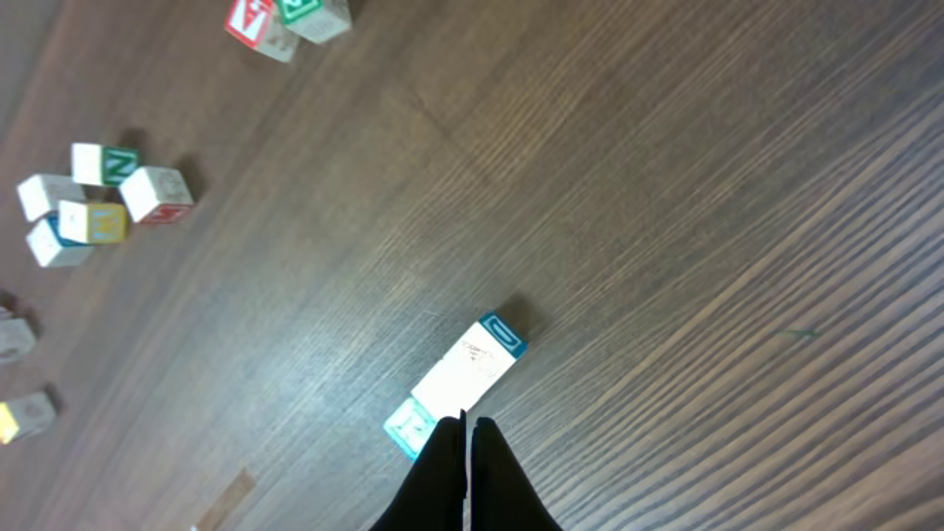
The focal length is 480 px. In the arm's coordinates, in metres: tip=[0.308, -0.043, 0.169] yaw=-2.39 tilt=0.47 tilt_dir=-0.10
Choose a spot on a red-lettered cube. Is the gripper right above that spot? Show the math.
Red-lettered cube: at (155, 192)
Going straight down, the gripper lands at: (574, 303)
Gap right in the picture ≈ -0.286 m
Gap up in the picture ≈ 0.066 m
Picture right, in the arm's axes = (cos(yaw), sin(yaw)) = (cos(-2.39), sin(-2.39)) = (-0.731, -0.683)
Picture up, in the arm's axes = (-sin(yaw), cos(yaw)) = (0.683, -0.731)
Move = gap right × picture right + gap up × picture up = -0.286 × (-0.731, -0.683) + 0.066 × (0.683, -0.731) = (0.254, 0.147) m
Goal = tip + move = (0.308, -0.043) + (0.254, 0.147) = (0.562, 0.104) m
Length of the move = √(0.254² + 0.147²) = 0.293 m
Lined up (within 0.02 m)? 0.293 ≥ 0.02, so no
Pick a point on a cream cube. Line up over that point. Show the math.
Cream cube: at (47, 189)
Going straight down, the gripper lands at: (574, 303)
Gap right in the picture ≈ -0.407 m
Gap up in the picture ≈ 0.071 m
Picture right, in the arm's axes = (cos(yaw), sin(yaw)) = (cos(-2.39), sin(-2.39)) = (-0.731, -0.683)
Picture up, in the arm's axes = (-sin(yaw), cos(yaw)) = (0.683, -0.731)
Move = gap right × picture right + gap up × picture up = -0.407 × (-0.731, -0.683) + 0.071 × (0.683, -0.731) = (0.346, 0.226) m
Goal = tip + move = (0.308, -0.043) + (0.346, 0.226) = (0.654, 0.183) m
Length of the move = √(0.346² + 0.226²) = 0.413 m
Lined up to begin with (within 0.02 m)? 0.413 ≥ 0.02, so no
